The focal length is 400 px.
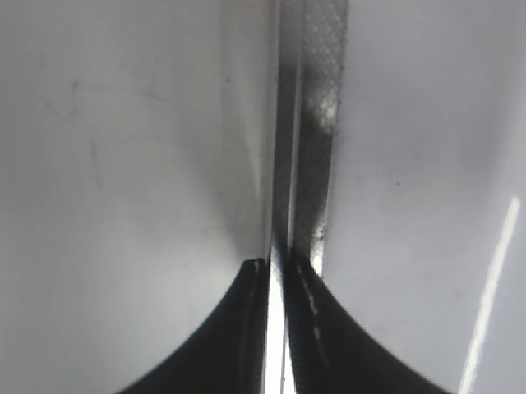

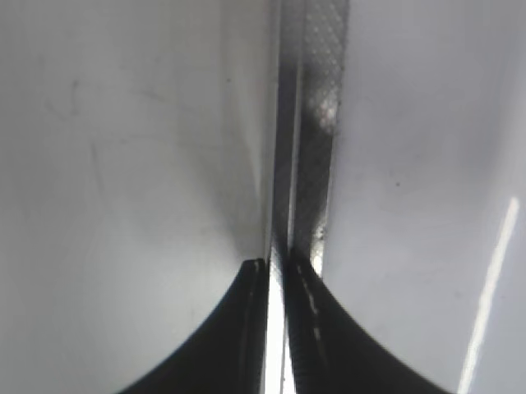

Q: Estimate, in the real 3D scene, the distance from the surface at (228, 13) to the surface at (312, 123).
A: 3.4 cm
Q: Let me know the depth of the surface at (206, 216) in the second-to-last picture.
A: 12.3 cm
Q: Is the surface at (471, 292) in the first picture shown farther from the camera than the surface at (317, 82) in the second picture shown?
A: yes
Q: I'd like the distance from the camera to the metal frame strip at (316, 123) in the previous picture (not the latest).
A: 11.0 cm
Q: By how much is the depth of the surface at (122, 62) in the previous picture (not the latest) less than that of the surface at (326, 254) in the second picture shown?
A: 2.1 cm
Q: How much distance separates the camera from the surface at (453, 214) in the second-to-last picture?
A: 12.6 cm
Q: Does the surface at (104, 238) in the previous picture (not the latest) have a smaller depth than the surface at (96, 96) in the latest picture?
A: no
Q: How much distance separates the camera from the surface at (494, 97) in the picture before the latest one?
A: 11.3 cm
